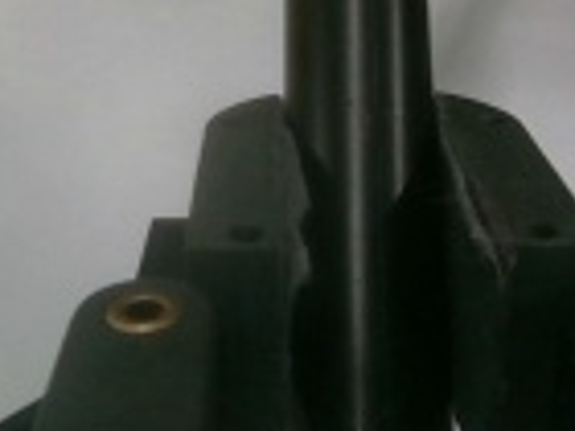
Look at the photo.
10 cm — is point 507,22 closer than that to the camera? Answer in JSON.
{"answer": false}

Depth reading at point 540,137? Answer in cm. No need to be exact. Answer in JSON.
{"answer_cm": 27}

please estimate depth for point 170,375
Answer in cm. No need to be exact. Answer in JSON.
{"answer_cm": 6}

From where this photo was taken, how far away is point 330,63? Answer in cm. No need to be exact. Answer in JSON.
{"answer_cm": 8}

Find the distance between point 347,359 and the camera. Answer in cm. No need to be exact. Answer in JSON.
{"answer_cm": 8}

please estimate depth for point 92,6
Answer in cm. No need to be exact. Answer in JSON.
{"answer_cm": 28}

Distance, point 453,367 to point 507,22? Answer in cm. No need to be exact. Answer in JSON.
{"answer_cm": 25}

